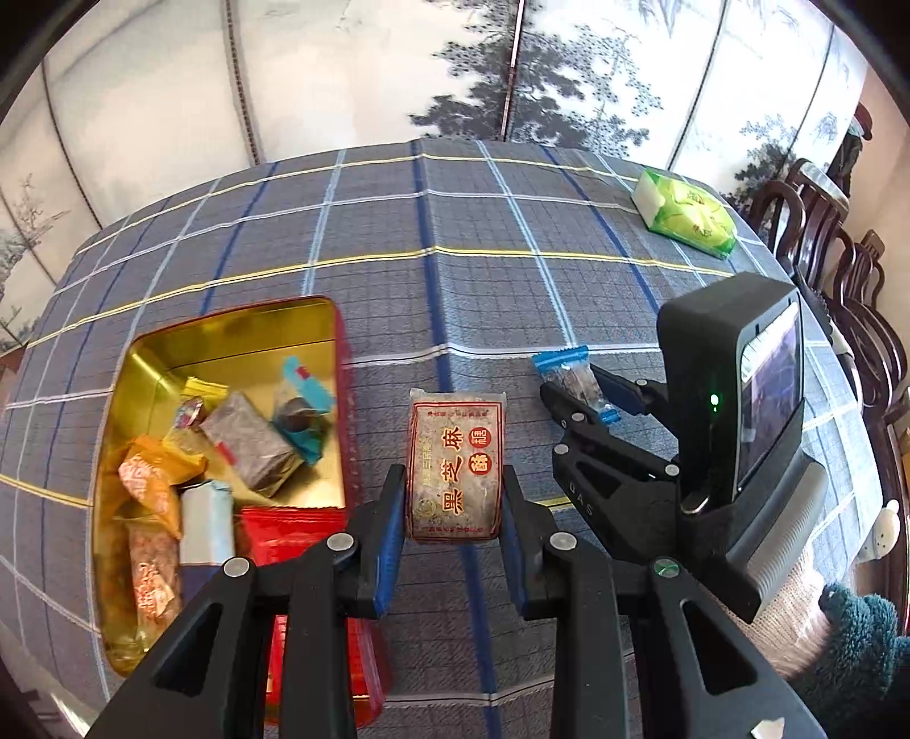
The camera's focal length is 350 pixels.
Suppose the camera were aimed squarely at the flat sesame-cake packet at (455, 455). Which way, left or right, should it pan to center the green tissue pack?
Right.
Suppose a sheet of paper hides the photo's left half. Would most of the red toffee tin at (228, 330) be hidden?
Yes.
Would it be correct to say the green tissue pack sits farther from the lens than the flat sesame-cake packet at (455, 455)?
Yes.
If a tool must reach the green tissue pack from the side facing the flat sesame-cake packet at (455, 455), is that right or left, from the camera's view?
Left.
